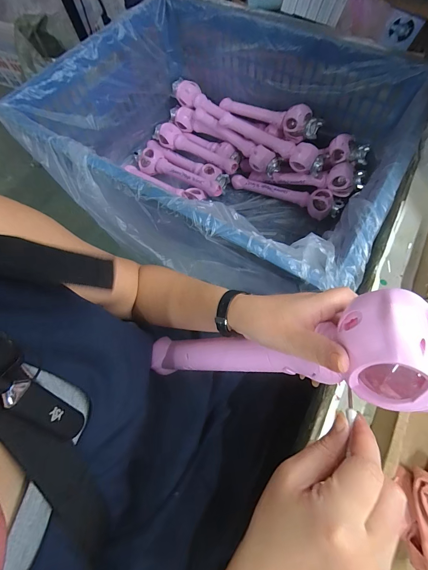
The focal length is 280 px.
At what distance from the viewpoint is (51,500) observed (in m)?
0.226

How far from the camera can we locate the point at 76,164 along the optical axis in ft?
1.743

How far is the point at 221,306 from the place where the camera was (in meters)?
0.293

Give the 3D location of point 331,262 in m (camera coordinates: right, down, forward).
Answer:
(0.177, -0.040, 0.416)

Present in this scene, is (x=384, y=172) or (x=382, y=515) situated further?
(x=384, y=172)

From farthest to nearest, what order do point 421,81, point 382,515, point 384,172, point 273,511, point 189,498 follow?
point 421,81 > point 384,172 > point 189,498 > point 273,511 > point 382,515

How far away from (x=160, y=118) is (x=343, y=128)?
24.13 inches

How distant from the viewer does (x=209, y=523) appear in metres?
0.455

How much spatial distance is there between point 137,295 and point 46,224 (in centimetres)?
14.5

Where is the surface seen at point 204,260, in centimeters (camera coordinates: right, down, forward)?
(-1.6, -5.8, 56.2)

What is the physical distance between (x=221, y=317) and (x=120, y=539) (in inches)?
10.47

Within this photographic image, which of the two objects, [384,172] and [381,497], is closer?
[381,497]

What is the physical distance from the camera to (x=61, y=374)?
0.234m

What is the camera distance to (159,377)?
1.378ft

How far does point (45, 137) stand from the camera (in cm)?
53.9

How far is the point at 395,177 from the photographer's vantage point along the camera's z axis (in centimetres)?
45.6

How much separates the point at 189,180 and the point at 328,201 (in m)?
0.442

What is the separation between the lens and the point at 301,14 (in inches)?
24.19

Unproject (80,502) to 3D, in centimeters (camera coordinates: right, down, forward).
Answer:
(-10.0, 15.8, 24.7)

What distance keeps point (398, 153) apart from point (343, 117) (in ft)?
1.081

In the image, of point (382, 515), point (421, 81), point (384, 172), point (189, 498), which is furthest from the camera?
point (421, 81)

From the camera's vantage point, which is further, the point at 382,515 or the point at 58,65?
the point at 58,65

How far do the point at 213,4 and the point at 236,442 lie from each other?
1029mm
